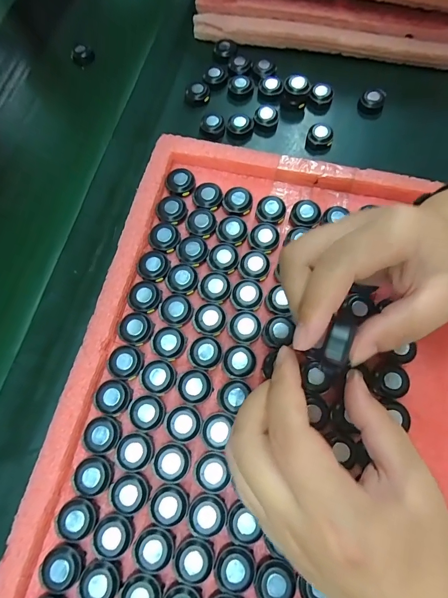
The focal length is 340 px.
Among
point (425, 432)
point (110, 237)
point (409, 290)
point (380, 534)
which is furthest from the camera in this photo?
point (110, 237)

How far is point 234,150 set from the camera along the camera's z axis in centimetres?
34.8

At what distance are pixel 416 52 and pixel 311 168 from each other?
0.741 ft

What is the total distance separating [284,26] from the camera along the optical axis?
41.8 cm

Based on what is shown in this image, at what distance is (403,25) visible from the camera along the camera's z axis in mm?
394

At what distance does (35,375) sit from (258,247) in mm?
246

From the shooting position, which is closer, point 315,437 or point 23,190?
point 315,437

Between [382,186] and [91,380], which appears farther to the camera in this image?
[382,186]

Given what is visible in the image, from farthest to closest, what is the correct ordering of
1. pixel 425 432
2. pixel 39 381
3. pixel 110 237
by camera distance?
1. pixel 110 237
2. pixel 39 381
3. pixel 425 432

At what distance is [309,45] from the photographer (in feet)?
1.395

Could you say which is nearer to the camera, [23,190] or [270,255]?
[270,255]

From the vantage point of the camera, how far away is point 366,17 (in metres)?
0.396

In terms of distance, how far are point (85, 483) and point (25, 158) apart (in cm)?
101.3

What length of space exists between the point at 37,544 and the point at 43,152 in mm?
1017

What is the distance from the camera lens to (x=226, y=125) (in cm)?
39.5

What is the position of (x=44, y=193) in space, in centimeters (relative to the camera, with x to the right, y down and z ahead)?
(-58.6, -34.4, 109.7)

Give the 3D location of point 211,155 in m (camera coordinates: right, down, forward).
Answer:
(-0.013, -0.148, 0.349)

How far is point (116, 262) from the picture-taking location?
314 mm

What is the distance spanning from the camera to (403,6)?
37.9 cm

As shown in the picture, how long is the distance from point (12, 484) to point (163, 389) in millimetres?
161

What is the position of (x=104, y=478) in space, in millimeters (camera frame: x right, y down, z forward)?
(-94, 141, 265)

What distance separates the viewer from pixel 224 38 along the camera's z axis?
0.437 metres

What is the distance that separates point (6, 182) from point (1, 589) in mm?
1087
